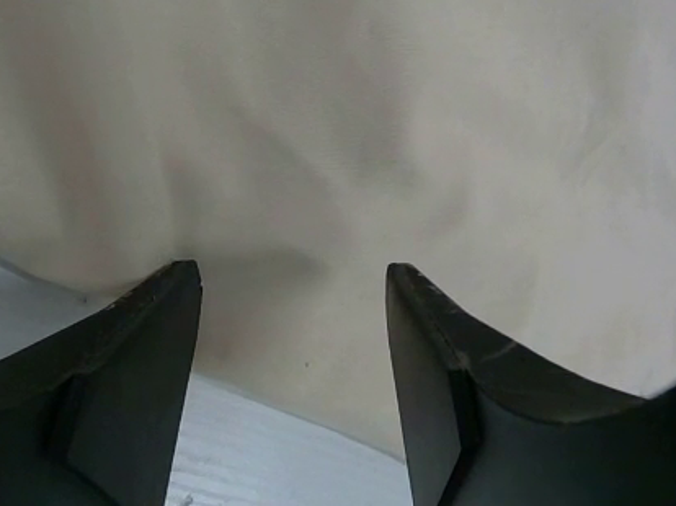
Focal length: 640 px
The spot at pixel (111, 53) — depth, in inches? about 5.1in
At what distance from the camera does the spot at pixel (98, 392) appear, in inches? about 3.3in
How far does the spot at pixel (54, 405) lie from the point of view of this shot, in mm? about 73mm
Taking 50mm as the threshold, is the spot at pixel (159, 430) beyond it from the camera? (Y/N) Y
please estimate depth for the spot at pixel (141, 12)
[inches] about 5.3in
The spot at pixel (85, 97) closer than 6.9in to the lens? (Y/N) Y
